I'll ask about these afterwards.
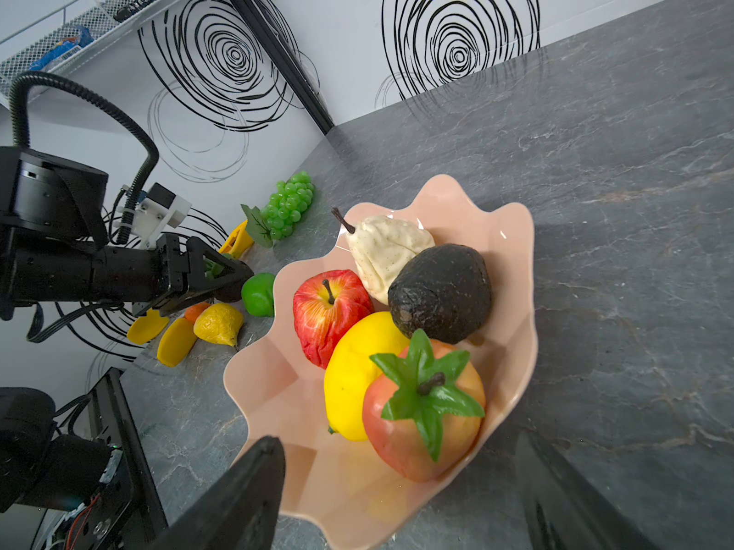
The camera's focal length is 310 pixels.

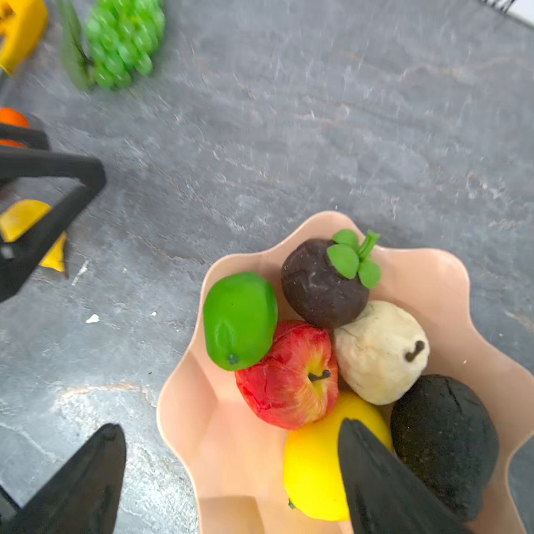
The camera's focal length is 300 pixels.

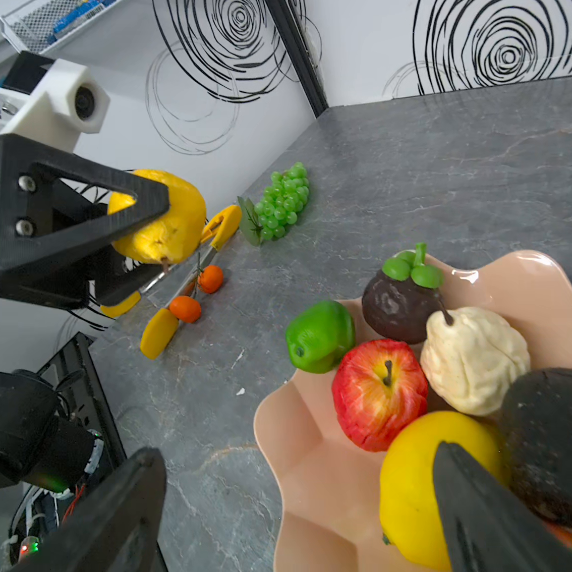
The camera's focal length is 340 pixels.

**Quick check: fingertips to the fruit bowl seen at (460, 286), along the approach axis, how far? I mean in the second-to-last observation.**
12.8 centimetres.

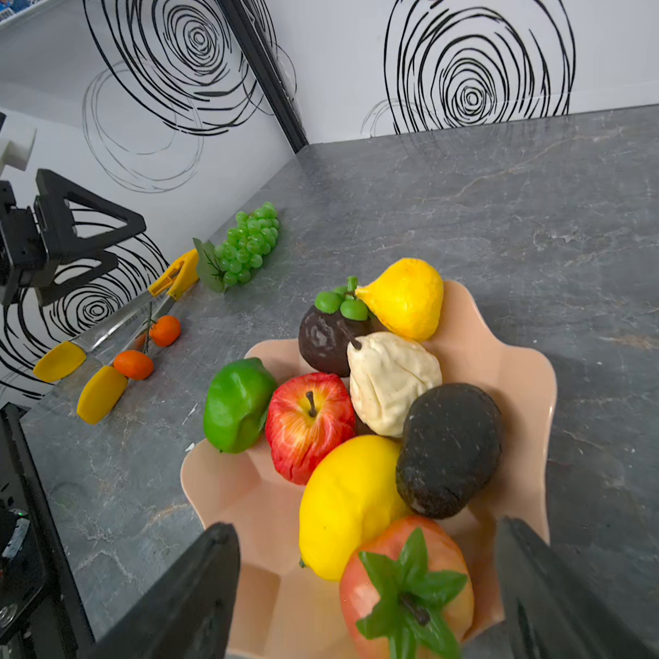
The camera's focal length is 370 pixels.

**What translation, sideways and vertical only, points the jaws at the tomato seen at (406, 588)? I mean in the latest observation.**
1.8 centimetres right; 6.6 centimetres down.

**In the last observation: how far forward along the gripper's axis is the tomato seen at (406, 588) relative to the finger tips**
2.6 centimetres.

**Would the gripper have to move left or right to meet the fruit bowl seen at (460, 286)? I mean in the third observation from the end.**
Right.

